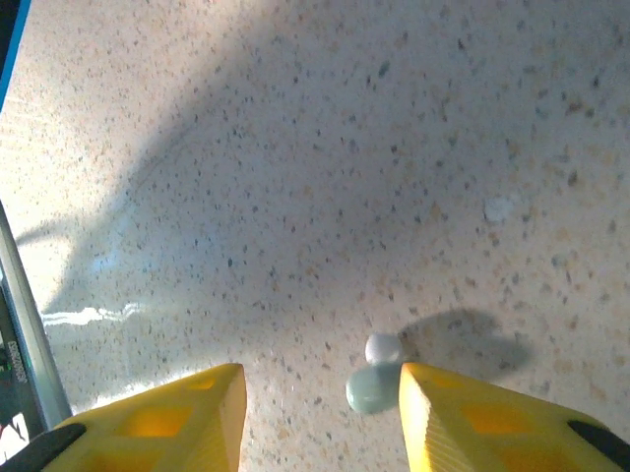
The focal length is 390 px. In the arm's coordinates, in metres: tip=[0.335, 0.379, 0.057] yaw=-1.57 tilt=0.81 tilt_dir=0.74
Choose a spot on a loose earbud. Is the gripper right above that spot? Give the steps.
Loose earbud: at (374, 382)
Where the gripper would land: (390, 356)
Gap right in the image ≈ -0.004 m
Gap up in the image ≈ -0.008 m
Image right, in the arm's axes = (cos(yaw), sin(yaw)) = (cos(-1.57), sin(-1.57)) = (0.001, -1.000)
Image up, in the arm's axes = (-sin(yaw), cos(yaw)) = (1.000, 0.001)
Move = gap right × image right + gap up × image up = -0.004 × (0.001, -1.000) + (-0.008) × (1.000, 0.001) = (-0.008, 0.004) m
Goal = tip + move = (0.335, 0.379) + (-0.008, 0.004) = (0.327, 0.383) m
Distance to move = √((-0.008)² + 0.004²) = 0.009 m
Lined up (within 0.02 m)? 0.009 < 0.02, so yes
